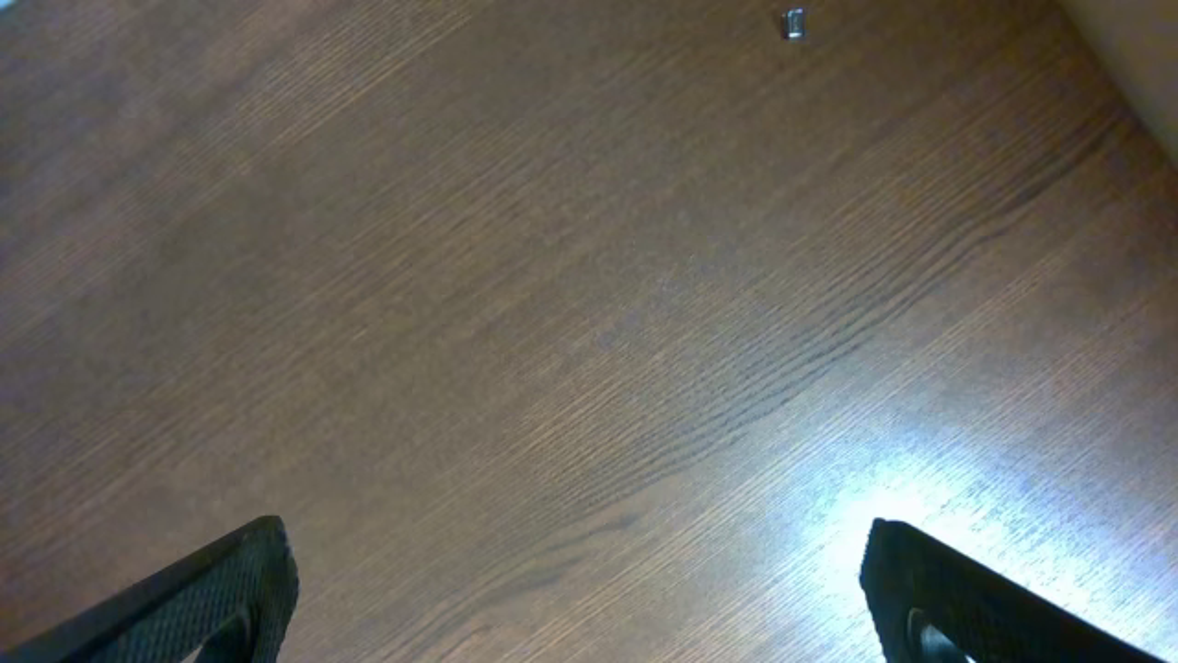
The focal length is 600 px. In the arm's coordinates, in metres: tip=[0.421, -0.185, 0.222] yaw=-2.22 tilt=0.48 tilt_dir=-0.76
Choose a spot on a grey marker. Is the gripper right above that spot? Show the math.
Grey marker: pixel (786, 30)
Spot straight below the gripper: (561, 414)
Offset right in the picture ≈ 0.124 m
Offset up in the picture ≈ 0.214 m
Picture right, in the arm's axes = (cos(yaw), sin(yaw)) = (cos(-2.22), sin(-2.22)) = (-0.605, -0.797)
Picture up, in the arm's axes = (-sin(yaw), cos(yaw)) = (0.797, -0.605)
Move = offset right * picture right + offset up * picture up = 0.124 * (-0.605, -0.797) + 0.214 * (0.797, -0.605) = (0.096, -0.228) m
Goal = tip + move = (0.421, -0.185) + (0.096, -0.228) = (0.517, -0.413) m
Length of the move = sqrt(0.096^2 + (-0.228)^2) = 0.247 m
Lined up (within 0.02 m)? 0.247 >= 0.02, so no
